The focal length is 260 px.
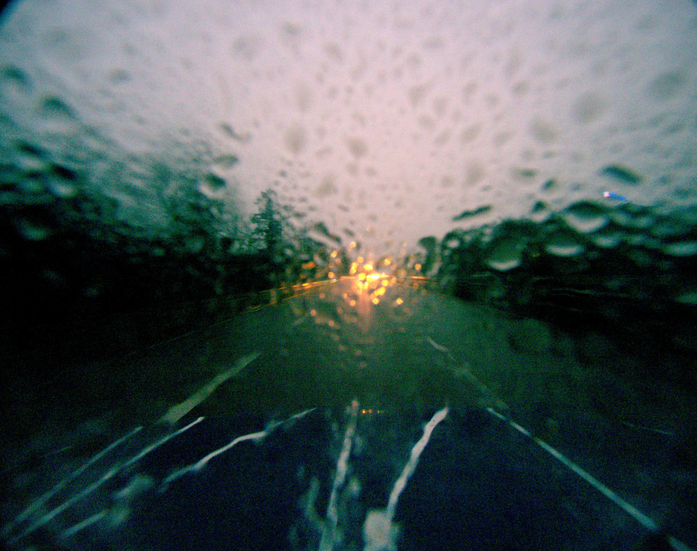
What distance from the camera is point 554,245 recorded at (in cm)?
5265

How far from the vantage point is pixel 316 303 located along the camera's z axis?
16220mm

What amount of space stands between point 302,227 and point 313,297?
52.2 m

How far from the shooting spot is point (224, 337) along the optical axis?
795cm

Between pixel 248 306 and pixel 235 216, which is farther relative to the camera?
pixel 235 216

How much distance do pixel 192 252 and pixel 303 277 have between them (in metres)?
31.3

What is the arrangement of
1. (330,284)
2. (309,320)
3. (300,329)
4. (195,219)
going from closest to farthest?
1. (300,329)
2. (309,320)
3. (195,219)
4. (330,284)

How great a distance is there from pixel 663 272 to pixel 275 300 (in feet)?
219

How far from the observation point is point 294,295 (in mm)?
24685

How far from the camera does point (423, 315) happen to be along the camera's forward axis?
1021 centimetres

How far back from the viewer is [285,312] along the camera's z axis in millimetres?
12715

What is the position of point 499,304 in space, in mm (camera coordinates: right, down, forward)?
(7286, 1413, 12355)

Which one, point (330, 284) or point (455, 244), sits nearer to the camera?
point (330, 284)

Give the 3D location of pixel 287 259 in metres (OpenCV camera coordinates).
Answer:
(-14.02, -3.69, 59.52)

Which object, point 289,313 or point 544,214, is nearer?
point 289,313

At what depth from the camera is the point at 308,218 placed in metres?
66.7

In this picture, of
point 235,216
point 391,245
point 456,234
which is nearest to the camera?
point 391,245

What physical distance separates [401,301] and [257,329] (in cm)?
877

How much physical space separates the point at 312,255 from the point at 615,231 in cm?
6587

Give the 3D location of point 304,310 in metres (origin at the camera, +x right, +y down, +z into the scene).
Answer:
(-2.19, 1.73, 12.99)

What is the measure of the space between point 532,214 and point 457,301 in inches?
2447

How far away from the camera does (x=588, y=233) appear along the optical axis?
168 ft

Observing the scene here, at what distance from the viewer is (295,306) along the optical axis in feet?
49.0
